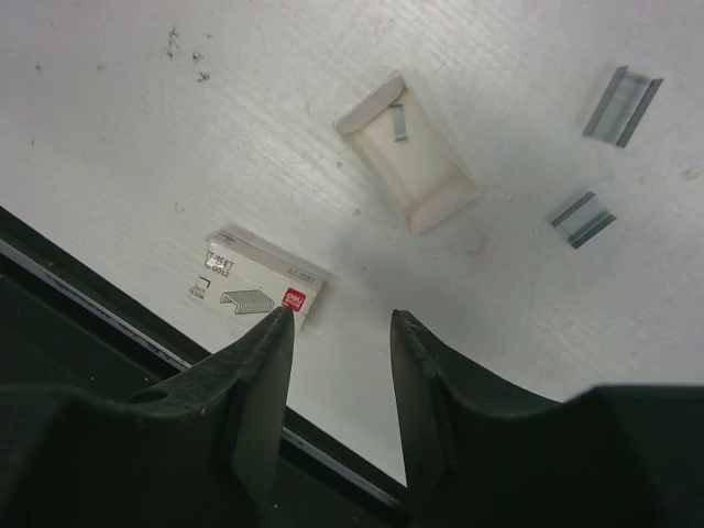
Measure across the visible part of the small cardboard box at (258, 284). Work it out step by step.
Physical size ≈ 4.8 cm
Edge pixels: (206, 257), (308, 311)
Size in the image = √((308 - 206)² + (311 - 257)²) = 115 px
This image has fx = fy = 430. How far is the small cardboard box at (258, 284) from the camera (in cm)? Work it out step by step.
Distance from the camera = focal length · physical size / size in the image = 430 · 4.8 / 115 = 17.9 cm
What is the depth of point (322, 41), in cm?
15.9
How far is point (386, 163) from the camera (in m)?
0.171
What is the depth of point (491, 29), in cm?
14.8
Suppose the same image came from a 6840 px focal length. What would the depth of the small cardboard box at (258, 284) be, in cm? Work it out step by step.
Distance from the camera = focal length · physical size / size in the image = 6840 · 4.8 / 115 = 285.5 cm
